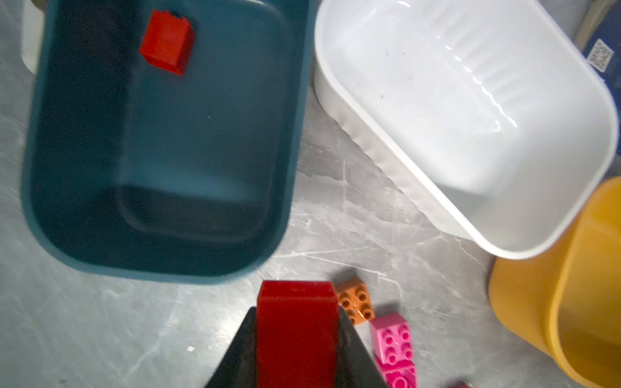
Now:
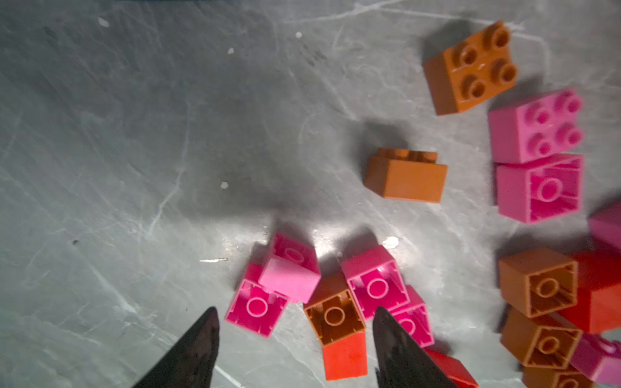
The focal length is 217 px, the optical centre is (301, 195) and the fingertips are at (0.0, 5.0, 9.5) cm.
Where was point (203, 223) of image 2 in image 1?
[167, 375]
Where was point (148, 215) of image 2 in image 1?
[128, 365]
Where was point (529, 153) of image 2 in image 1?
[386, 358]
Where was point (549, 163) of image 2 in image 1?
[395, 369]
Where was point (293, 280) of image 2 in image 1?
out of view
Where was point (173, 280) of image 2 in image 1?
out of view
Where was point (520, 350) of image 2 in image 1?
out of view
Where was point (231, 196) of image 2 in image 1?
[193, 357]
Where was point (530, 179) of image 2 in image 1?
[386, 377]
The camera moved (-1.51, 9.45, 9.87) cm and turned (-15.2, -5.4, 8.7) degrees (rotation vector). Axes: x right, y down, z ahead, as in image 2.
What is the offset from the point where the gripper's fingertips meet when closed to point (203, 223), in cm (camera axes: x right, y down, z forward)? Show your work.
In image 1: (167, 375)
Lens distortion: small, but non-square pixels can throw off triangulation
Depth: about 14.7 cm
Right of the camera = (x - centre x) * depth / focal length = (203 - 301) * 14.7 / 217 = -6.6 cm
Down from the camera = (y - centre y) * depth / focal length = (223 - 195) * 14.7 / 217 = 1.9 cm
Offset = (right, down, depth) - fingertips = (-6.6, 1.9, 14.7) - (0.0, 5.0, 9.5) = (-6.6, -3.1, 5.2) cm
Between the fingers? no
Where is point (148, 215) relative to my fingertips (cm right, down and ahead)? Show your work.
In image 1: (128, 365)
Lens distortion: small, but non-square pixels can throw off triangulation
Depth: about 14.4 cm
Right of the camera = (x - centre x) * depth / focal length = (148 - 301) * 14.4 / 217 = -10.2 cm
Down from the camera = (y - centre y) * depth / focal length = (215 - 195) * 14.4 / 217 = 1.3 cm
Offset = (right, down, depth) - fingertips = (-10.2, 1.3, 14.4) - (0.0, 5.0, 9.5) = (-10.2, -3.7, 4.9) cm
Between the fingers? no
